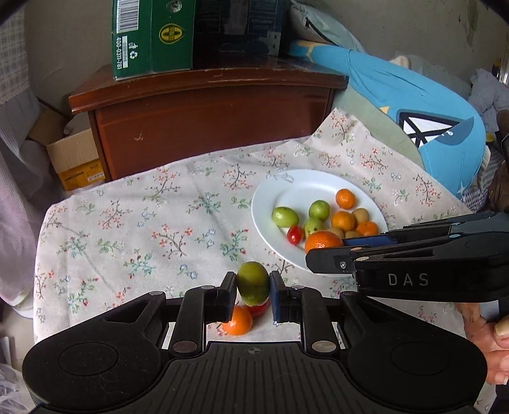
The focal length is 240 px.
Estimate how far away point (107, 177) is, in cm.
35.2
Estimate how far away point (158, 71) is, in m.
0.263
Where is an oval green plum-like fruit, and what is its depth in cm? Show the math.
Location: (253, 282)
Opposite edges: (249, 261), (257, 305)
Size in the image = √((257 - 249)² + (305 - 261)²) = 45 px
Real size ≈ 2.9 cm
Depth = focal length · real size / size in the image = 240 · 2.9 / 45 = 15.5 cm
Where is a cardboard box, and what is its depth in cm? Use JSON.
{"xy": [152, 32], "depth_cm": 21.8}
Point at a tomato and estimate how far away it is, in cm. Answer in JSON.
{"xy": [296, 233], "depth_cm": 28.6}
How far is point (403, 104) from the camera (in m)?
0.308
